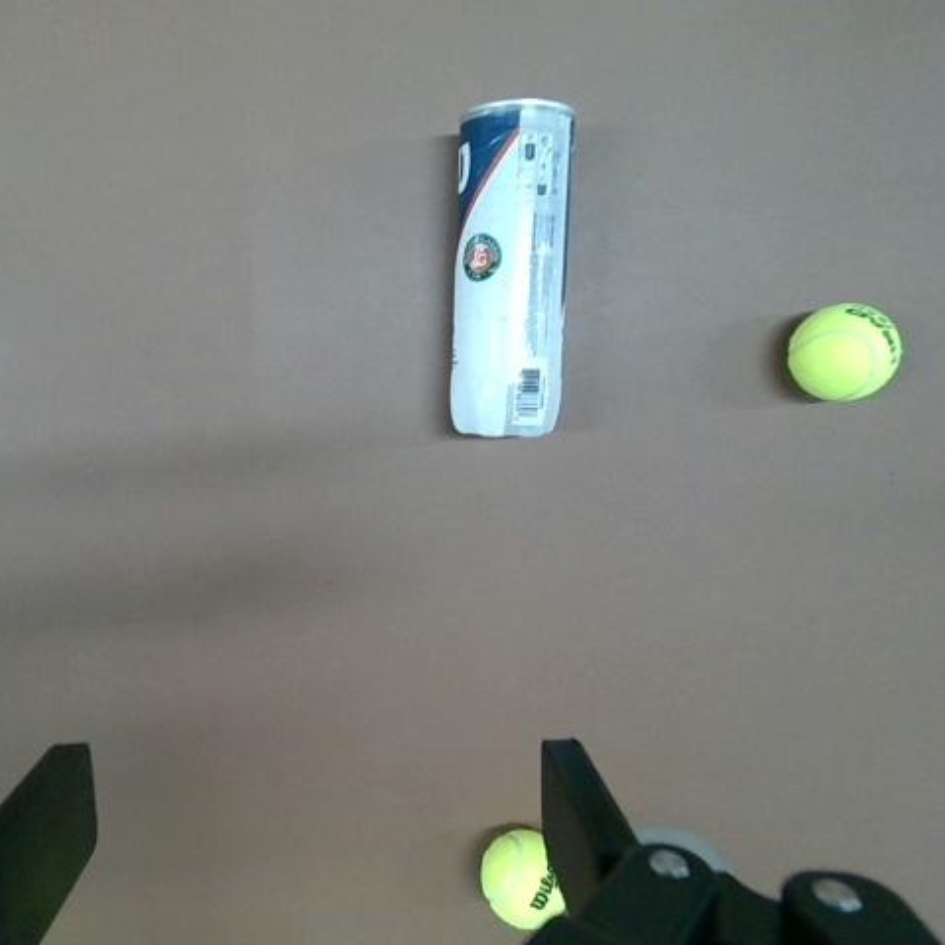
Reaching the can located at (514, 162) means the fingers travel 0.104 metres right, 0.217 metres up and 0.333 metres forward.
